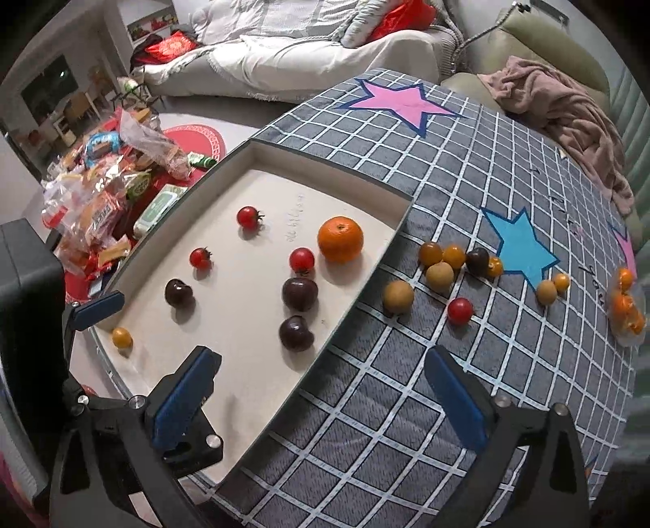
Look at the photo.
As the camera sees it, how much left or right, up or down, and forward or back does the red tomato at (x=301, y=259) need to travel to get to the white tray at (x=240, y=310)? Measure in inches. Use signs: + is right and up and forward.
-2.1, -1.7, 0.1
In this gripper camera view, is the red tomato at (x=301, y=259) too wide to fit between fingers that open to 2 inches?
no
